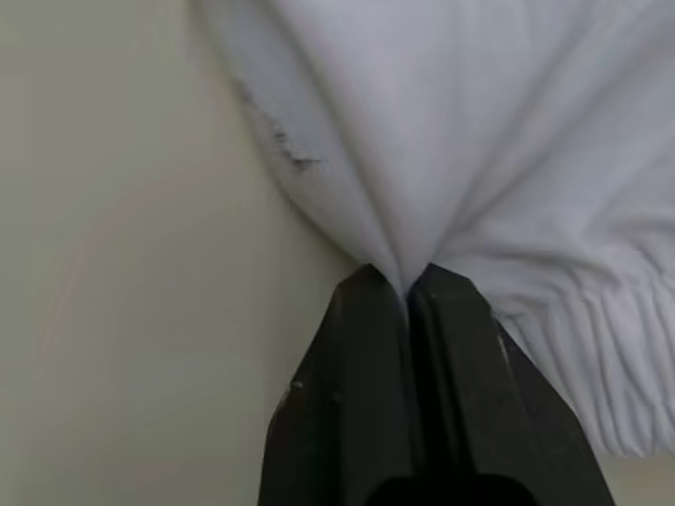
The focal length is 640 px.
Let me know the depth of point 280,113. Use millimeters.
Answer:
79 mm
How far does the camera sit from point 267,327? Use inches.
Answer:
3.8 in
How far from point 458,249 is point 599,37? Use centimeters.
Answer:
3.7 cm
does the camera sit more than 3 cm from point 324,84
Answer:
Yes
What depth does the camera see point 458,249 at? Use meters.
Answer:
0.086 m
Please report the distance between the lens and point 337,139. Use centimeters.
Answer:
7.9 cm
